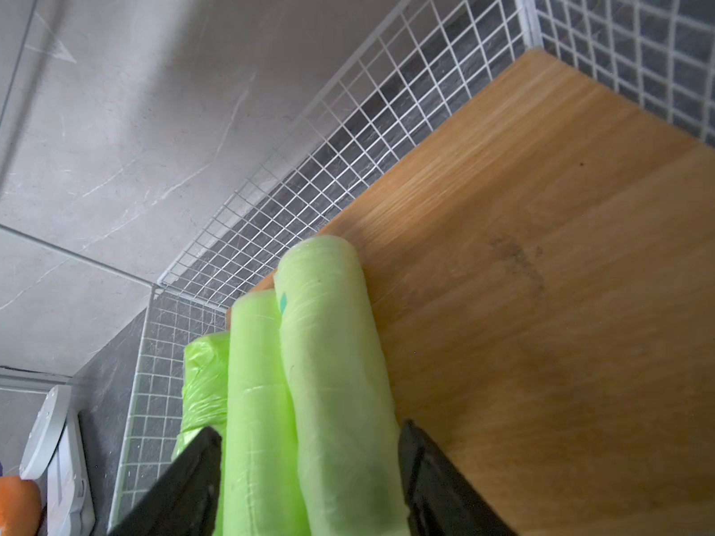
From the camera's viewpoint, is the spot at (526, 286) closer in than the spot at (369, 277)? yes
How far is the spot at (600, 337) away from the spot at (636, 400) (m)? Tell me briefly. Around 0.020 m, point to point.
How far away does the spot at (600, 337) sit from the point where this was shot (m)? Tell me briefly. The depth is 0.121 m.
How far away from the viewer does the spot at (520, 467) sit (m)? Tell me briefly. Approximately 0.121 m.
Given the spot at (137, 298) and the spot at (647, 140), return the one closer to the camera. Tell me briefly. That's the spot at (647, 140).
Quick one: depth of the spot at (636, 400) (m)? Tell me briefly. The depth is 0.111 m.
The spot at (647, 140) to the spot at (137, 298), how far (m)? Tell me briefly. About 0.597 m.
